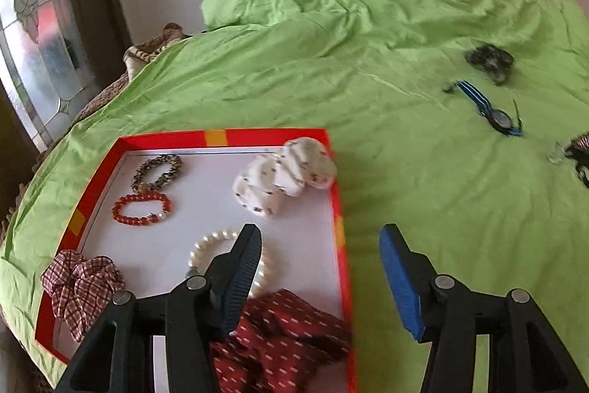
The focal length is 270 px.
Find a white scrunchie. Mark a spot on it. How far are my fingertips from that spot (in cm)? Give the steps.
Where the fingertips would meet: at (321, 231), depth ≈ 13.1 cm
White scrunchie: at (284, 174), depth ≈ 20.3 cm
Forward = object depth − fingertip depth = 20.3 − 13.1 = 7.2 cm
Right of the fingertips ≈ -2.8 cm
Down from the fingertips ≈ -2.5 cm
Distance = √(forward² + right² + down²) = √(7.2² + (-2.8)² + (-2.5)²) = 8.1 cm
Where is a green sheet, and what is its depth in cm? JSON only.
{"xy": [367, 95], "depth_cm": 38.2}
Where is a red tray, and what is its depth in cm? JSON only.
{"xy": [338, 213], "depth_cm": 20.2}
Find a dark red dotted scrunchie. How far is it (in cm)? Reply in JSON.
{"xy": [276, 340], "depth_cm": 12.3}
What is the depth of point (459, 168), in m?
0.27
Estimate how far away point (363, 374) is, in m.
0.13
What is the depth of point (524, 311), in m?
0.05
